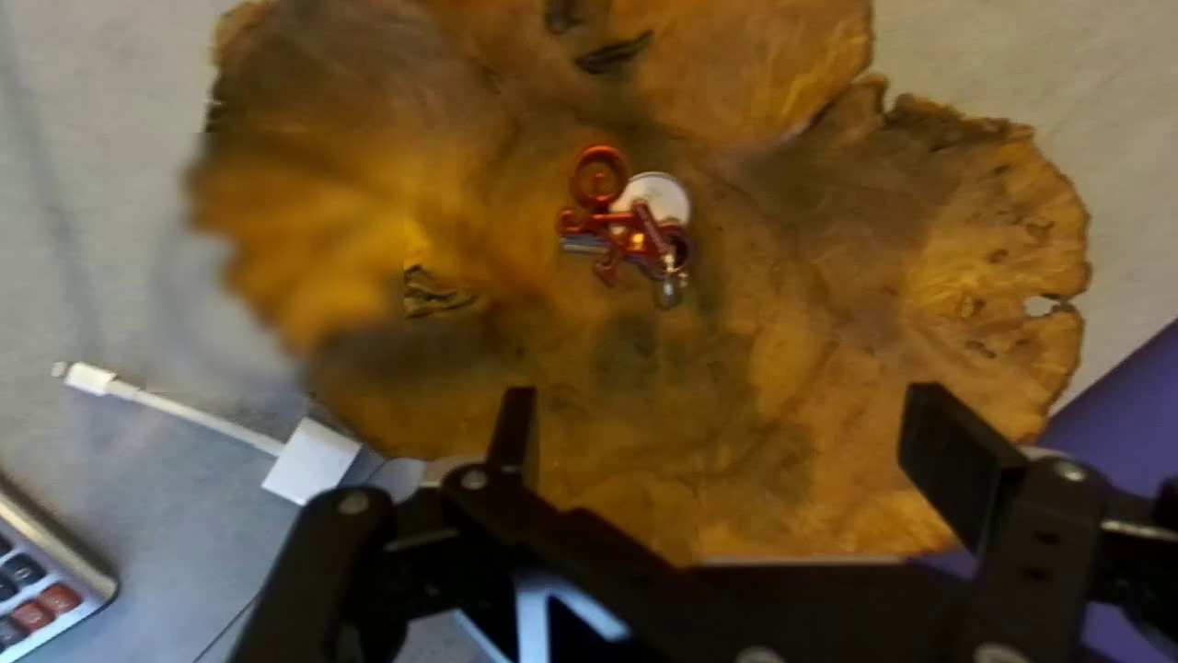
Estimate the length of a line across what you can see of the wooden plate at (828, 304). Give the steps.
Actual size ≈ 32.8 cm
Edges: (202, 282), (1089, 282)
Size in the image = 1089 - 202 = 887 px
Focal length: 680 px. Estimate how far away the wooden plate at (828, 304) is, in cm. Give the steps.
Distance from the camera = focal length * actual size / size in the image = 680 * 32.8 / 887 = 25.1 cm
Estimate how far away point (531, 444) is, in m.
0.135
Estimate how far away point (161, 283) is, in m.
0.259
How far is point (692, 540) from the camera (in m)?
0.302
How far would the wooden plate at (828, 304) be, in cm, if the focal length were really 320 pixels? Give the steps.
Distance from the camera = focal length * actual size / size in the image = 320 * 32.8 / 887 = 11.8 cm
